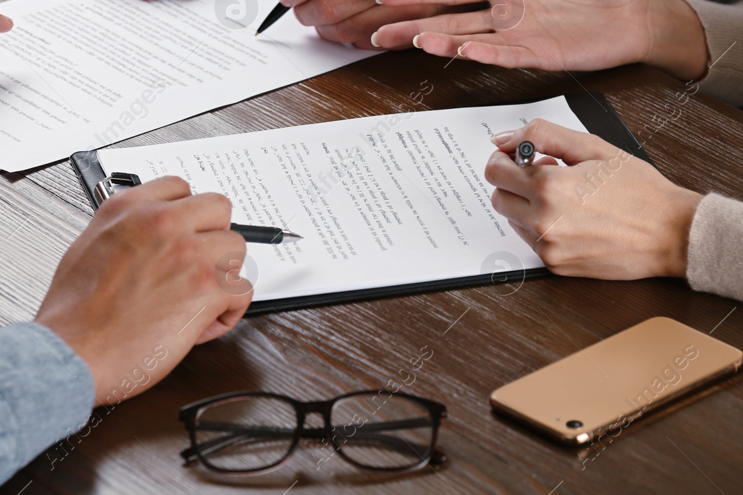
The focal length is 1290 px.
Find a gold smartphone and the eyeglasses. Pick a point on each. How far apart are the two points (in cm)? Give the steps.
Gold smartphone: pixel (617, 379), depth ≈ 62.9 cm
Eyeglasses: pixel (283, 428), depth ≈ 60.2 cm
Difference in the image plane ≈ 16.3 cm
Depth difference = 62.9 - 60.2 = 2.7 cm
Distance = √(difference in the image plane² + depth difference²) = √(16.3² + 2.7²) = 16.5 cm
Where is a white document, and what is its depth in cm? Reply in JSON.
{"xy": [357, 195], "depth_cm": 73.5}
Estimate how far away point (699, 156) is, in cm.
78.2
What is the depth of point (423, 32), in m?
0.857
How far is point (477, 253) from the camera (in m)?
0.702
